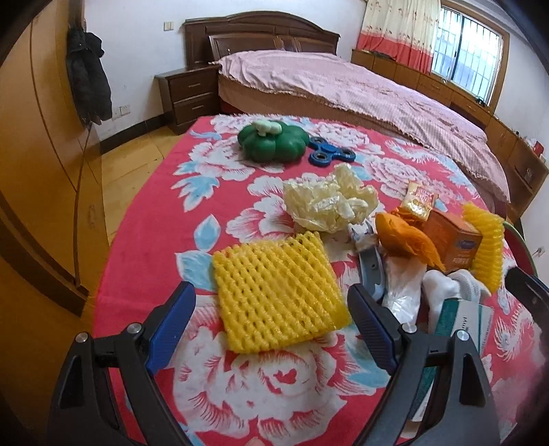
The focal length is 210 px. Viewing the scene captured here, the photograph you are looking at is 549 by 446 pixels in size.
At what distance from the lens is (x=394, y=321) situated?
0.234ft

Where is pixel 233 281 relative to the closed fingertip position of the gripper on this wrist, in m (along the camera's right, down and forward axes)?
(-0.026, 0.001, 0.005)

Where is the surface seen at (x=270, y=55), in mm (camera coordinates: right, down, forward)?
(-18, -1435, 1338)

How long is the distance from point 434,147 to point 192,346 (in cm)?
89.9

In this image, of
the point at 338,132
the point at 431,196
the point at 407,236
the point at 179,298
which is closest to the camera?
the point at 179,298

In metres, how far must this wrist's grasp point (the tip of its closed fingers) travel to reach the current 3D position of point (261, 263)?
0.019

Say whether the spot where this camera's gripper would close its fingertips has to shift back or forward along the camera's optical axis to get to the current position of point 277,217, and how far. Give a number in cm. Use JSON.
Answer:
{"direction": "forward", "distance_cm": 6.4}

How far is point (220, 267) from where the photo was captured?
0.144 meters

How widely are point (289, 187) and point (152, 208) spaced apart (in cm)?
14.3

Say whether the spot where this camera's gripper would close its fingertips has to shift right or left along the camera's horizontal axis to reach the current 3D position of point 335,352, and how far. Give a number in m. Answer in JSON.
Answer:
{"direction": "right", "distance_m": 0.043}

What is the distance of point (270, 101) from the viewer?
1054 mm

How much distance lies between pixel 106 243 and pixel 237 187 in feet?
2.899

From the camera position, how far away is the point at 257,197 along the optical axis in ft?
0.688

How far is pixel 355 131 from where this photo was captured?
342mm

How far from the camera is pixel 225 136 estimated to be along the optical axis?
299 mm

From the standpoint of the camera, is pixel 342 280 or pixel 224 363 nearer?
pixel 224 363

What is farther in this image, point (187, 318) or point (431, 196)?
point (431, 196)

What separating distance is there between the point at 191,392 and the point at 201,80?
1715mm

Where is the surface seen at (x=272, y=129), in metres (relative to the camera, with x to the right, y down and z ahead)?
(0.001, -0.117, 0.235)

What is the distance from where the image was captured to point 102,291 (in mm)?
132

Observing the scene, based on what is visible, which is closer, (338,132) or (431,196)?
(431,196)

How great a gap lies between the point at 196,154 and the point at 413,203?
275 millimetres

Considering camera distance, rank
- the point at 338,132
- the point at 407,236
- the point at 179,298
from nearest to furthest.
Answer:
the point at 179,298, the point at 407,236, the point at 338,132

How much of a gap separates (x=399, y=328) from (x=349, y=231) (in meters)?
0.126

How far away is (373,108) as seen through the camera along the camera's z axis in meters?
0.728

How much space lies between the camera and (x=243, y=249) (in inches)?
6.01

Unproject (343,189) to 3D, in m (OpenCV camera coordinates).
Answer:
(0.060, -0.032, 0.170)
